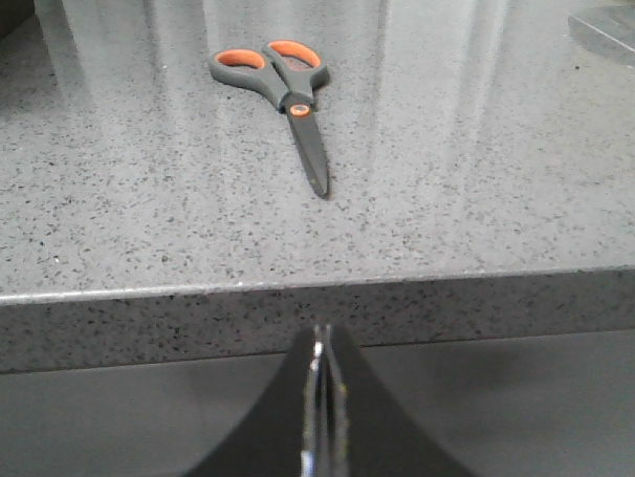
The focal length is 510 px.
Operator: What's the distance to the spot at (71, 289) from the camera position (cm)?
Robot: 19.3 centimeters
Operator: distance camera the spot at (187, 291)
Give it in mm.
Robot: 195 millimeters
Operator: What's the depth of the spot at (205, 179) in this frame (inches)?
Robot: 10.0 inches
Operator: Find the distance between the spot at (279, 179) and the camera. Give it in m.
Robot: 0.255 meters
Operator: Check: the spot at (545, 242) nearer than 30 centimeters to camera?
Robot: yes
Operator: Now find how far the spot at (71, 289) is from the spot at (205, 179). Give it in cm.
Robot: 8.5 centimeters
